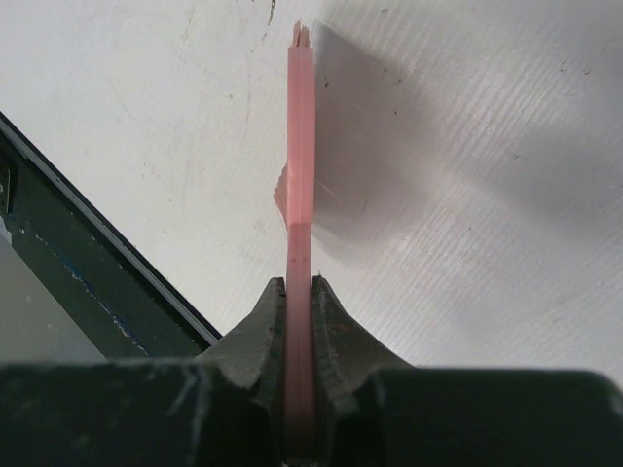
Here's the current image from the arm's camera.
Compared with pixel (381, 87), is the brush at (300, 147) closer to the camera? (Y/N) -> Y.
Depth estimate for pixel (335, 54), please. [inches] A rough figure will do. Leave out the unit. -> 9
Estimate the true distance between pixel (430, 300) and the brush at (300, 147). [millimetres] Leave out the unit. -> 140
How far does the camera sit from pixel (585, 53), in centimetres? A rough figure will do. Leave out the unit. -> 18
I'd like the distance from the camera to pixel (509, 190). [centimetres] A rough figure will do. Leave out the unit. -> 20
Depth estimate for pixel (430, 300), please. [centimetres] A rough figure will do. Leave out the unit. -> 24
